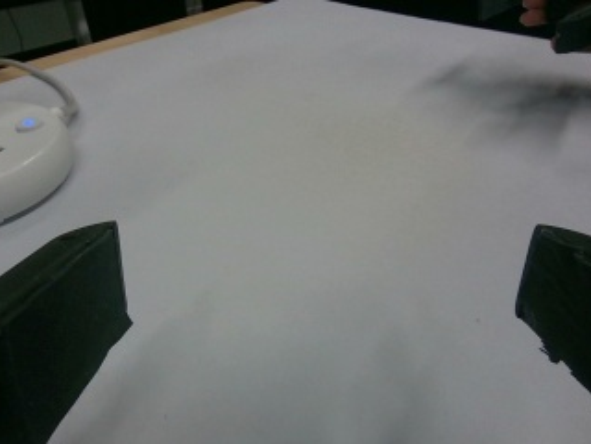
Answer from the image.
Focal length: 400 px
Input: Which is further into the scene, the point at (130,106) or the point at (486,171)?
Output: point at (130,106)
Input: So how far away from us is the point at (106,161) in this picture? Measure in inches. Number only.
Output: 10.8
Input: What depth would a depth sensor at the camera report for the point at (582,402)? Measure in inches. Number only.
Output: 6.3
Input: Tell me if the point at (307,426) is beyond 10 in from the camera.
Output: no
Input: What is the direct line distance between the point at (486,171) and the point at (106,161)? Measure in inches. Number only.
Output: 10.5
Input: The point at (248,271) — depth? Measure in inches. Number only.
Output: 8.1
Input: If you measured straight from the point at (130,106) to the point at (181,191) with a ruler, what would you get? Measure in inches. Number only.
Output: 5.4
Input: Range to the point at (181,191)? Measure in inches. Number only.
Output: 9.9
